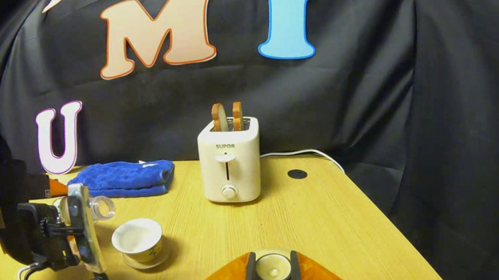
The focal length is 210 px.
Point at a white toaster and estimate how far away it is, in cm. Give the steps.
Location: (228, 148)
Endpoints: (199, 162), (259, 158)
Size in the image = √((259 − 199)² + (162 − 158)²) = 60 px
Actual size ≈ 12.2 cm
Distance = focal length × actual size ÷ size in the image = 210 × 12.2 ÷ 60 = 42.7 cm
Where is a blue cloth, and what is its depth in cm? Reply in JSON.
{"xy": [115, 180], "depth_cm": 47.6}
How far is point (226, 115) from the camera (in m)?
0.63
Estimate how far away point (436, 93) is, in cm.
48.5
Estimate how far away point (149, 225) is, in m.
0.29
